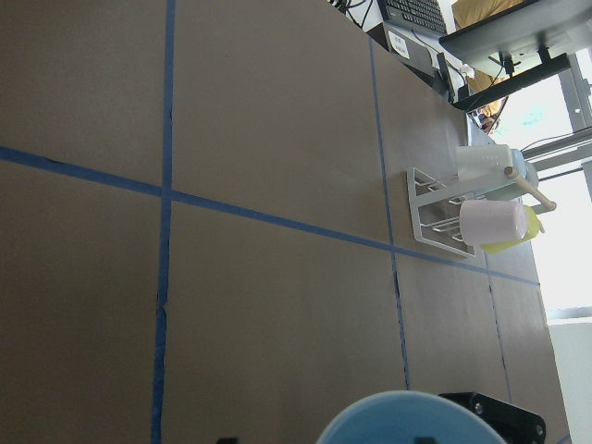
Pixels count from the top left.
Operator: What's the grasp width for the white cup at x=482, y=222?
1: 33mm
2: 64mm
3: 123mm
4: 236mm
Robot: 2
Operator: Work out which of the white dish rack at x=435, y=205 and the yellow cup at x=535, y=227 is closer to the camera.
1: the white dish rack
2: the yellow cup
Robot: 2
